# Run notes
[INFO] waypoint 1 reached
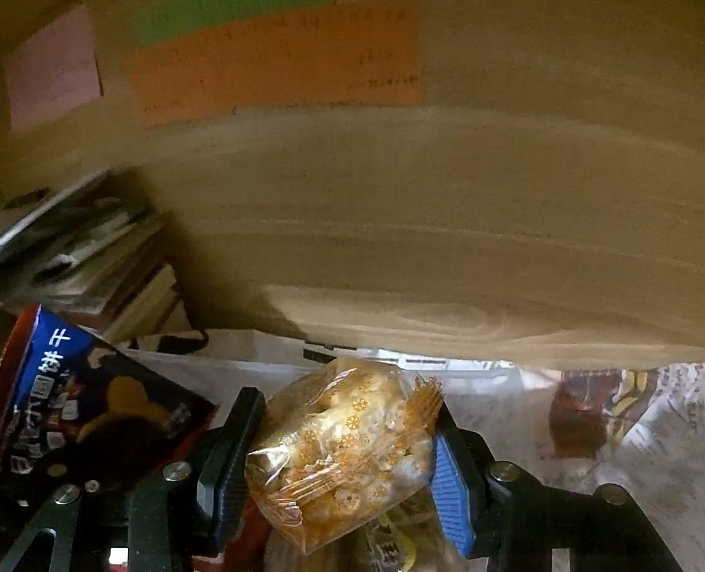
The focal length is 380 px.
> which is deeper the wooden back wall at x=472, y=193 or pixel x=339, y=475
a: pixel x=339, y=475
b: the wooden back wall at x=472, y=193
b: the wooden back wall at x=472, y=193
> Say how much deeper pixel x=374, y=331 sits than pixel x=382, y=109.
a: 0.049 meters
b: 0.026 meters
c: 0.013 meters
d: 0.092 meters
d: 0.092 meters
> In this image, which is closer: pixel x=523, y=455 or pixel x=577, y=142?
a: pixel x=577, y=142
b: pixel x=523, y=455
a: pixel x=577, y=142
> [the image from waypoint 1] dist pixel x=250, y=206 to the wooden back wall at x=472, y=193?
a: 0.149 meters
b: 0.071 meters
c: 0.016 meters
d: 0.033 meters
a: 0.149 meters
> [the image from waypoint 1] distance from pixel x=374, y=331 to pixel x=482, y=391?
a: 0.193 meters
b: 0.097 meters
b: 0.097 meters
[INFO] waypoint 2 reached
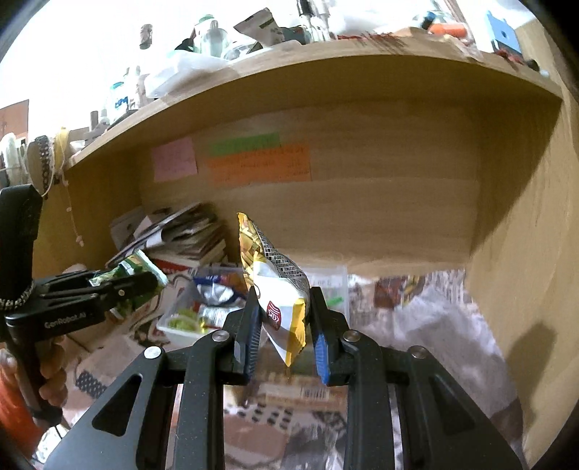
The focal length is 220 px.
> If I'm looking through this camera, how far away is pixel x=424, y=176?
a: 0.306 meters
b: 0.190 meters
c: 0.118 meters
a: 0.306 meters
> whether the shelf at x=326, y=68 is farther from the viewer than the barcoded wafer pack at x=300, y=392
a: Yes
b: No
b: No
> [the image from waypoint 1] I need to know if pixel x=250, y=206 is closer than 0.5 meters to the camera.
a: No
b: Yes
b: Yes
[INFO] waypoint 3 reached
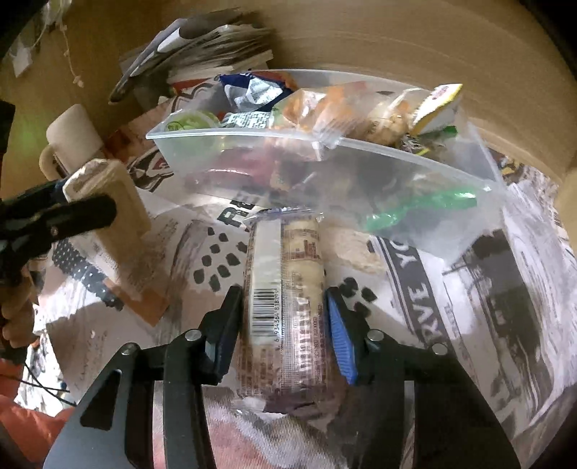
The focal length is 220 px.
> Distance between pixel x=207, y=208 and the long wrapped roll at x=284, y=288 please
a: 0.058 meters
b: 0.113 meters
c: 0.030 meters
b: 0.113 meters
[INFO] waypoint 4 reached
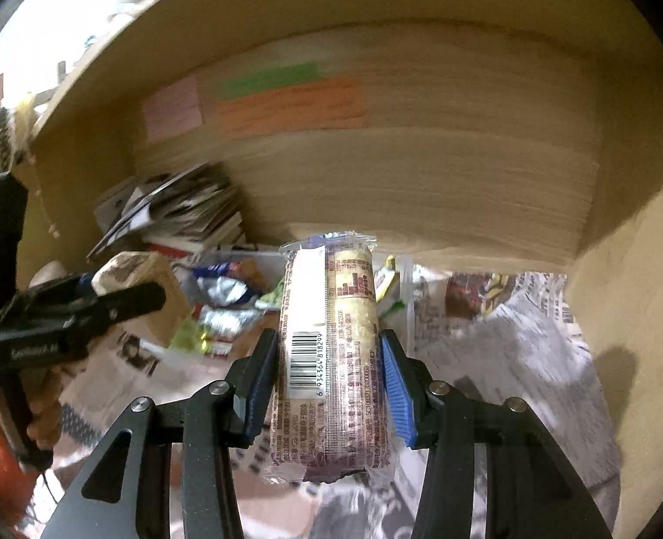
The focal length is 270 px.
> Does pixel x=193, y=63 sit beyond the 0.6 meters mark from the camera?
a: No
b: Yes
a: No
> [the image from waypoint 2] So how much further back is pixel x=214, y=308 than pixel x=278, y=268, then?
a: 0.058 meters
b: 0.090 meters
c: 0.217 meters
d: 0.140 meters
c: 0.217 meters
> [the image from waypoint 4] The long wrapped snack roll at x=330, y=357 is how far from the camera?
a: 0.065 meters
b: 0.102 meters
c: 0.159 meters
b: 0.102 meters
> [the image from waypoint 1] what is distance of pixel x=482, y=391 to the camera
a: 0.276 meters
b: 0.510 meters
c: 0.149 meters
a: 0.276 meters
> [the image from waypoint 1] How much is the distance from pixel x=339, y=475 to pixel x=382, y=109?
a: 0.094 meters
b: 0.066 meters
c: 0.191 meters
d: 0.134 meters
c: 0.191 meters
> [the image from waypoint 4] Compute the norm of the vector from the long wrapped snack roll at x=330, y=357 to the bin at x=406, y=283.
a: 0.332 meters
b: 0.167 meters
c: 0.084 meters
b: 0.167 meters
